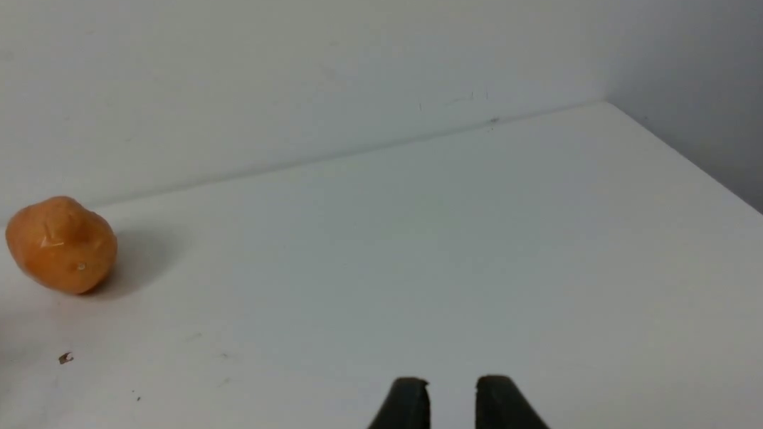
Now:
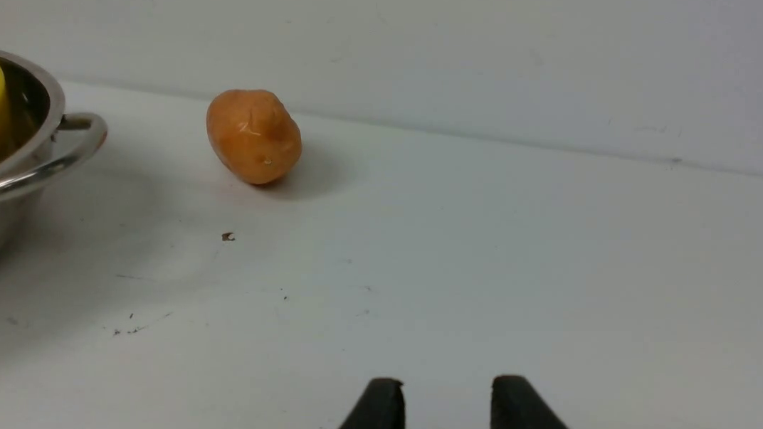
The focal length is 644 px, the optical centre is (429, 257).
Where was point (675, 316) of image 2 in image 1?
[526, 267]
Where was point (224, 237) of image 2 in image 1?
[62, 359]
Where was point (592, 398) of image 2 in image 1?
[467, 377]
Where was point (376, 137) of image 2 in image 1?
[202, 199]
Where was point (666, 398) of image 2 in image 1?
[534, 349]
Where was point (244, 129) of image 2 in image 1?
[44, 243]
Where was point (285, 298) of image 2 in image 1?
[139, 399]
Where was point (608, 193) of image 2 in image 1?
[440, 174]
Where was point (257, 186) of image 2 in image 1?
[83, 294]
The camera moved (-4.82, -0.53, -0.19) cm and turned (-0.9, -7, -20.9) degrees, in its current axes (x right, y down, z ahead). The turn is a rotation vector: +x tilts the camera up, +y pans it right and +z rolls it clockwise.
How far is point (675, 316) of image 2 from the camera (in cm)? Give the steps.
Match in image 1: (526, 267)
Lens distortion: small
Without the rotation = (526, 267) rotated by (0.9, 7, 20.9) degrees = (598, 306)
Parallax in x = 598 - 675 = -77 px
Pixels from centre = 598 - 429 = 169 px
Depth = (focal length * move right - pixels from centre * move ahead) / parallax = (644 * (-4.82) - 169 * (-0.19)) / (-77) = (-3104.08 - (-32.11)) / (-77) = -3071.97 / (-77) = 39.9 cm
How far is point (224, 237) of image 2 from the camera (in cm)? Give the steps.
Match in image 1: (62, 359)
Lens distortion: small
Without the rotation = (62, 359) rotated by (0.9, 7, 20.9) degrees = (149, 228)
Parallax in x = 149 - 224 = -75 px
Pixels from centre = 149 - 429 = -280 px
Depth = (focal length * move right - pixels from centre * move ahead) / parallax = (644 * (-4.82) - (-280) * (-0.19)) / (-75) = (-3104.08 - 53.2) / (-75) = -3157.28 / (-75) = 42.1 cm
